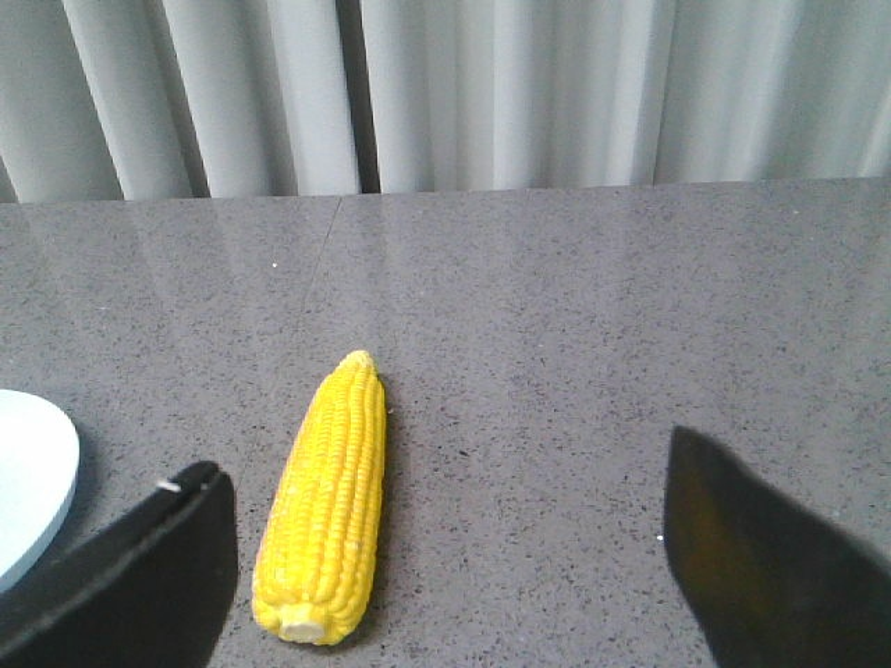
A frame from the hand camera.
Suppose the gripper grabbed at its current spot and missed the corn at (313, 571); from the camera's view, was the corn at (313, 571) to the left or right of the miss?
left
If you cut the photo in half but wanted to keep the part of the plate at (38, 437), which half would you throw away, right or left?
right
